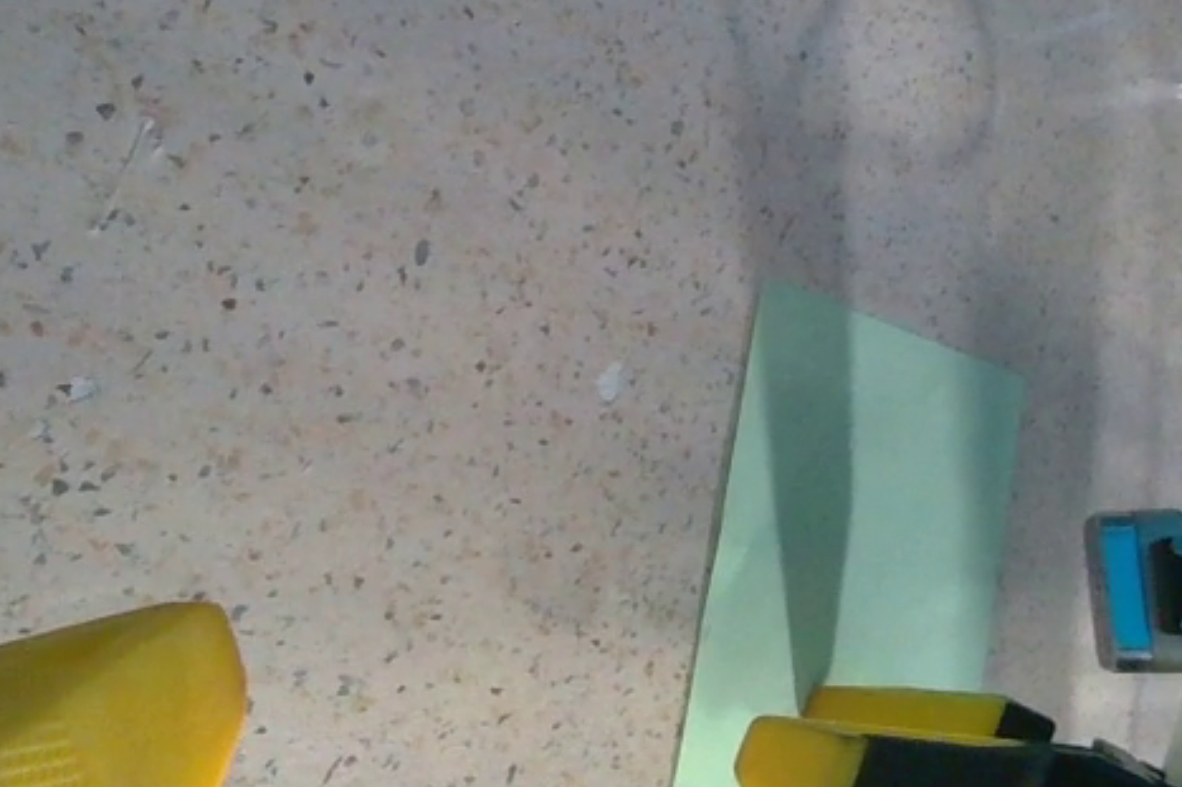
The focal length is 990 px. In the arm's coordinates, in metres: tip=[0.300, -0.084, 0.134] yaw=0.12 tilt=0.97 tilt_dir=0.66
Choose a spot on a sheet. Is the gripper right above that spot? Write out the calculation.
Sheet: pixel (877, 507)
Spot straight below the gripper: (181, 479)
Gap right in the picture ≈ 0.233 m
Gap up in the picture ≈ -0.047 m
Picture right, in the arm's axes = (cos(yaw), sin(yaw)) = (cos(0.12), sin(0.12)) = (0.993, 0.120)
Picture up, in the arm's axes = (-sin(yaw), cos(yaw)) = (-0.120, 0.993)
Move = gap right · picture right + gap up · picture up = 0.233 · (0.993, 0.120) + (-0.047) · (-0.120, 0.993) = (0.237, -0.019) m
New position = tip + move = (0.300, -0.084) + (0.237, -0.019) = (0.537, -0.103) m
Length of the move = √(0.237² + (-0.019)²) = 0.238 m
Lined up (within 0.02 m)? 0.238 ≥ 0.02, so no
